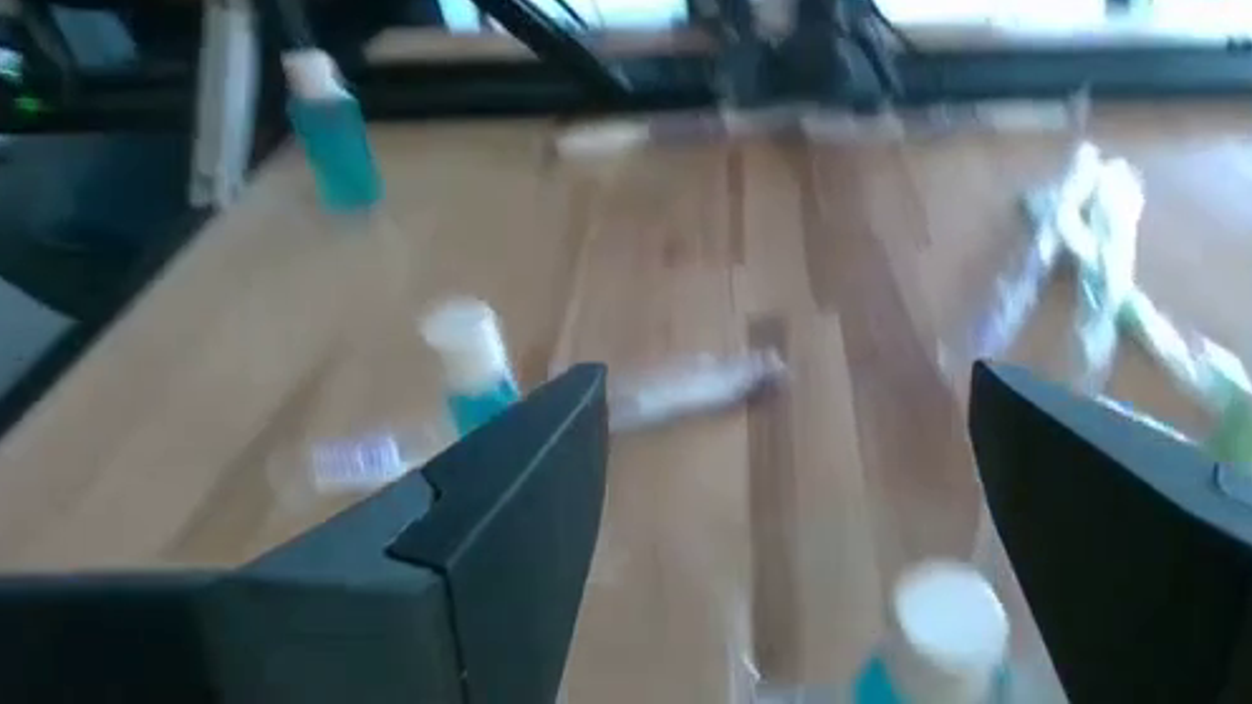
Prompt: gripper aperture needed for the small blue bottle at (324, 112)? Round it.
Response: About 4 centimetres

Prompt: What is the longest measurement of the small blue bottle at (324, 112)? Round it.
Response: About 9 centimetres

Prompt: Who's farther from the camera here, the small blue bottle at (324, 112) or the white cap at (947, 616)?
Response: The small blue bottle

